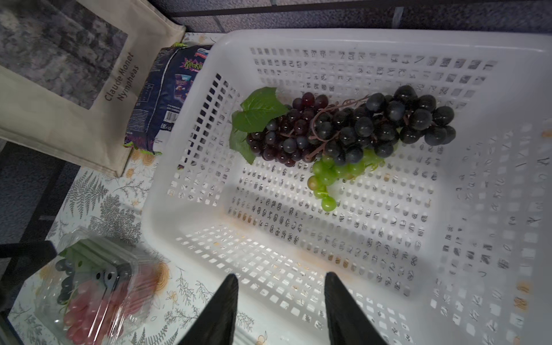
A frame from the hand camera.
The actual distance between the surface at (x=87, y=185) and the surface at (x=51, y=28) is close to 286 millimetres.
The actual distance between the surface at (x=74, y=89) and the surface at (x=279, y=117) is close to 380 millimetres.
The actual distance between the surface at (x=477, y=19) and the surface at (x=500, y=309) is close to 334 millimetres.
